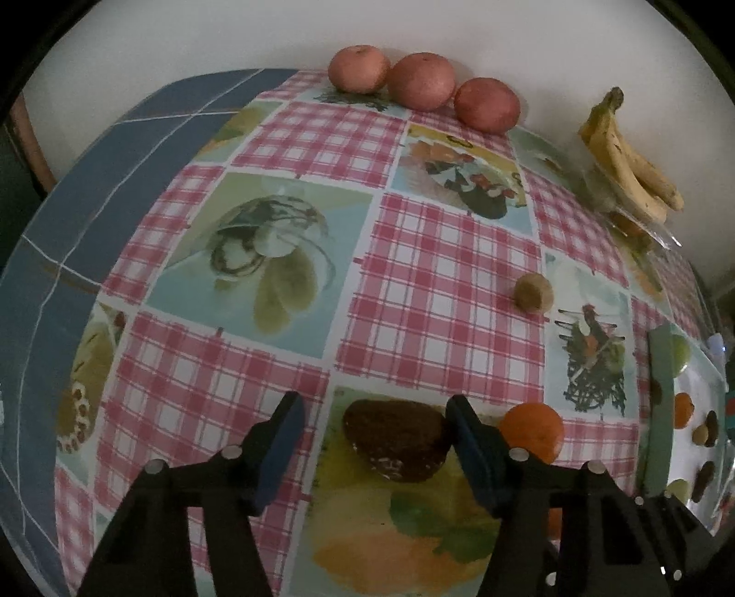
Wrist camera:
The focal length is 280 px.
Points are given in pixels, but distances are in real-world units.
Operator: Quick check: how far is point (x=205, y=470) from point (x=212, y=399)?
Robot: approximately 6.1 centimeters
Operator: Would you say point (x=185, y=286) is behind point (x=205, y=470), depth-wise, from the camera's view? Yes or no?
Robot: yes
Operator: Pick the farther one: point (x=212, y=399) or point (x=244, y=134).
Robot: point (x=244, y=134)
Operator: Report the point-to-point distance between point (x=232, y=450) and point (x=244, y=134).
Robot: approximately 25.1 centimeters
